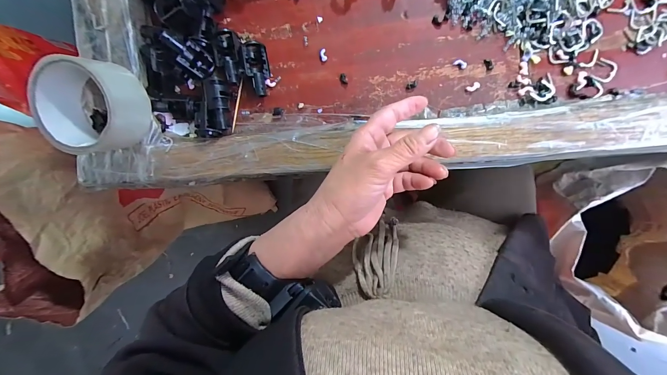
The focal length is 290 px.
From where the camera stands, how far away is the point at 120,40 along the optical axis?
301mm

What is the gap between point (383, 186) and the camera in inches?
7.99

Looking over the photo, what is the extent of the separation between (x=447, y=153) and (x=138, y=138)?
31.1cm

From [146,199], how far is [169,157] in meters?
0.53

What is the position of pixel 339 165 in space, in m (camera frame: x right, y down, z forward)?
(0.004, -0.016, 0.210)

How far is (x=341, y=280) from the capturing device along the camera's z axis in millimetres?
271

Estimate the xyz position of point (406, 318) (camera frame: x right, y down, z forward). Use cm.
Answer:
(4.4, 8.0, 17.6)

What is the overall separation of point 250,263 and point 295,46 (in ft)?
0.74

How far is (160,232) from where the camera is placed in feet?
2.60

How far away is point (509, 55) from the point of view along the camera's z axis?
27.4 centimetres

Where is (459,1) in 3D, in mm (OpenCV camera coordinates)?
(119, -177, 274)

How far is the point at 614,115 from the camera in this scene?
0.824 feet

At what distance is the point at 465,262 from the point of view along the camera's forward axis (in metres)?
0.27

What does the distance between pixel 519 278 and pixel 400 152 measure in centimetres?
18.5

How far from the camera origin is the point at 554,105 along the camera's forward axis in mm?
267

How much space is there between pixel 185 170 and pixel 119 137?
66mm

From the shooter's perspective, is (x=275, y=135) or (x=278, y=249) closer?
(x=278, y=249)

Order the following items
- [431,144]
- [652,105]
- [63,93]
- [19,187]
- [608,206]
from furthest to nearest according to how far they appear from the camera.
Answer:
[608,206], [19,187], [63,93], [652,105], [431,144]

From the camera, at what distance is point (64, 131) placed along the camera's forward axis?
0.29 metres

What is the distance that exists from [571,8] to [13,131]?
798 mm

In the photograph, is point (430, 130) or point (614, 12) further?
point (614, 12)

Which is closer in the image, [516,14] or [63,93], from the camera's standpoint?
[516,14]

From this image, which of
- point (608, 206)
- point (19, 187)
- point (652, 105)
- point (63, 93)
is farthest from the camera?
point (608, 206)
